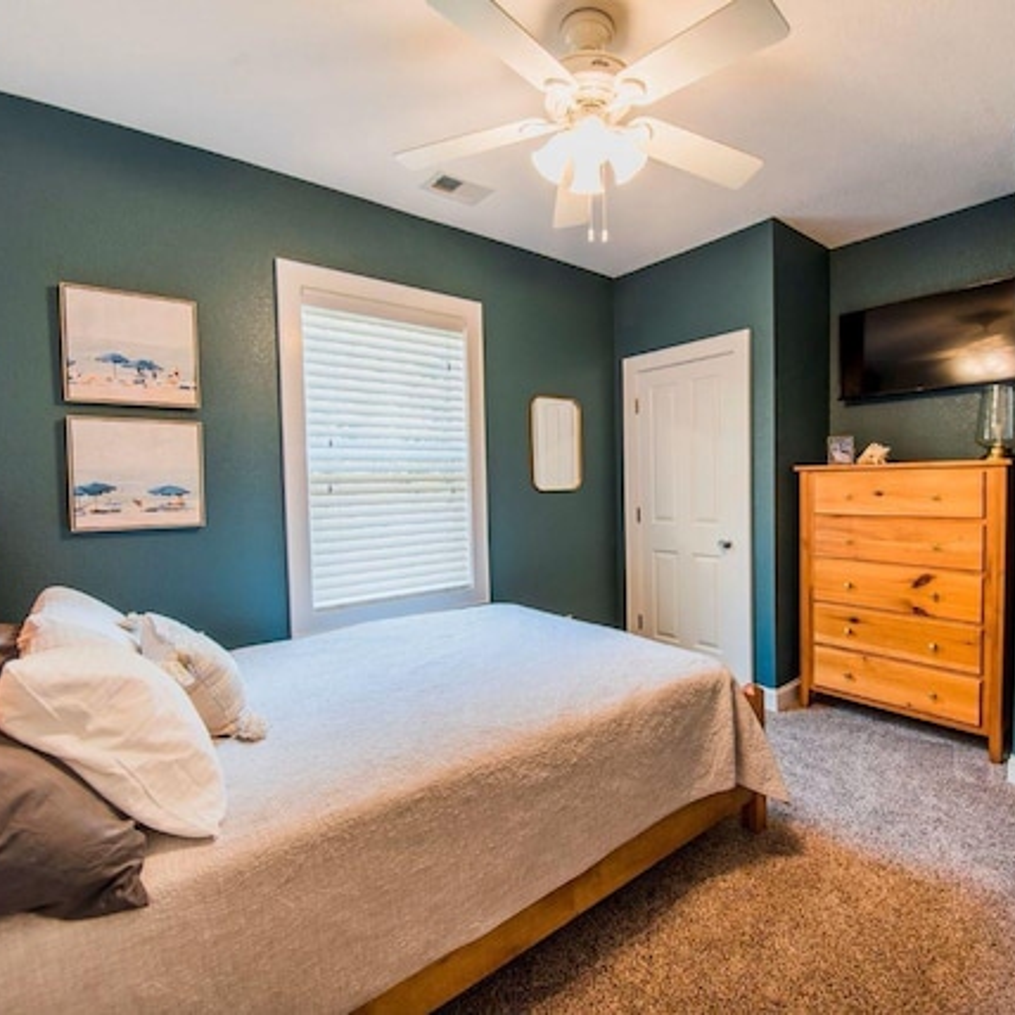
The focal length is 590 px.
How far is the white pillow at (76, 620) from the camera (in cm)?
148.9
